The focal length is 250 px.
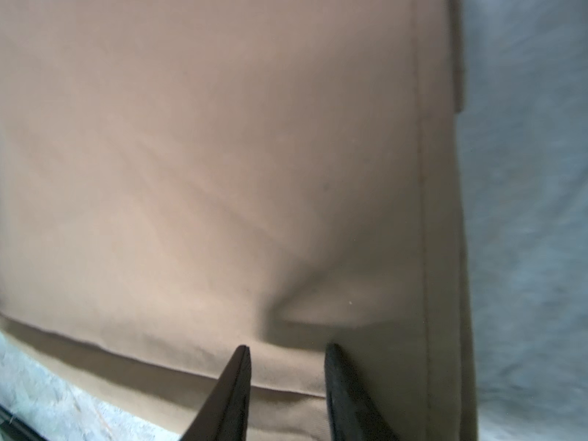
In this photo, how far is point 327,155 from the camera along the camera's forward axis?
0.077 m

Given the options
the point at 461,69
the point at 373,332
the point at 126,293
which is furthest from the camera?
the point at 126,293

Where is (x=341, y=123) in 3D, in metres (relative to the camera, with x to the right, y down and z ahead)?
(0.014, -0.026, 0.073)

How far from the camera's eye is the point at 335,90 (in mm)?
72

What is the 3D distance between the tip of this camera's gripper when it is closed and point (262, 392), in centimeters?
2.6

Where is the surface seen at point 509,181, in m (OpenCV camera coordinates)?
(0.054, -0.009, 0.066)

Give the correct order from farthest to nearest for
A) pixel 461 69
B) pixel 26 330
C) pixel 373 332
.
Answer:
pixel 26 330
pixel 373 332
pixel 461 69

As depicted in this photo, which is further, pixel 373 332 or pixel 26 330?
pixel 26 330

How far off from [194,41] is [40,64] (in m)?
0.089

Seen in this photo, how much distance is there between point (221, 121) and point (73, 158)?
89mm

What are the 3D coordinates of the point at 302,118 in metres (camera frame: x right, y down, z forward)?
(0.003, -0.029, 0.076)

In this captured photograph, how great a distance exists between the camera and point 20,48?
109 millimetres

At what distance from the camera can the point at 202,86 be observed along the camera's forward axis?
0.084 meters

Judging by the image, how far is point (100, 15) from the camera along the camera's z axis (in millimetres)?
88

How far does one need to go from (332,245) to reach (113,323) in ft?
0.460

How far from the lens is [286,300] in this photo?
3.68 inches

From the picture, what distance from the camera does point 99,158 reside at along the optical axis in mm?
109

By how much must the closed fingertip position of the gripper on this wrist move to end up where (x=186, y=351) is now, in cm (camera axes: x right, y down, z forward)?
(-4.9, 1.1, 2.6)

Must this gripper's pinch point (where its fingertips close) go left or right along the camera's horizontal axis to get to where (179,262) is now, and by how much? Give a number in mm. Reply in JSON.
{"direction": "left", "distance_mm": 46}

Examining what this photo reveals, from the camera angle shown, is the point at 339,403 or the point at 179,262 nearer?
the point at 339,403

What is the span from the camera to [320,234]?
0.273 feet

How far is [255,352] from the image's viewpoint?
0.105m

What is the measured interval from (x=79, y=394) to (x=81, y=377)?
4.7 cm

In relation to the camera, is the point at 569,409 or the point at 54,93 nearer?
the point at 569,409

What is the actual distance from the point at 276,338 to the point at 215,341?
0.034 meters

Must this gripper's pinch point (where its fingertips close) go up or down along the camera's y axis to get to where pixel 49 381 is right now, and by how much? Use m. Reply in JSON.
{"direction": "down", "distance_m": 0.089}

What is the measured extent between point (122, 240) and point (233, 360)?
3.08 inches
